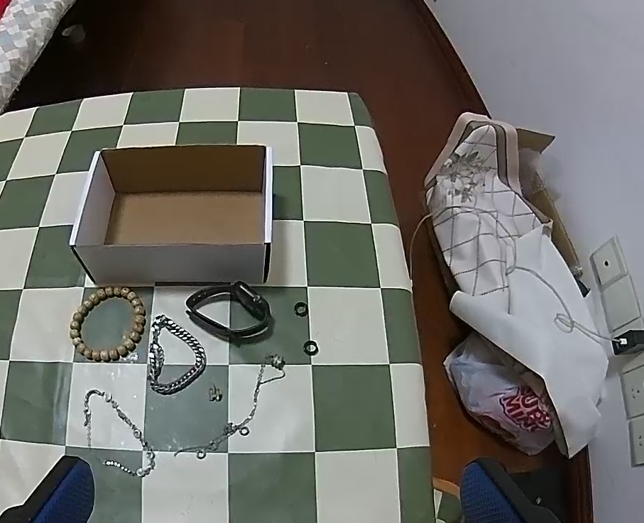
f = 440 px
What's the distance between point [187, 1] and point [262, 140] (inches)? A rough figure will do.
59 in
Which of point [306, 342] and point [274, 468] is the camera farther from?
point [306, 342]
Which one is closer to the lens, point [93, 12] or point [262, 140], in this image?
point [262, 140]
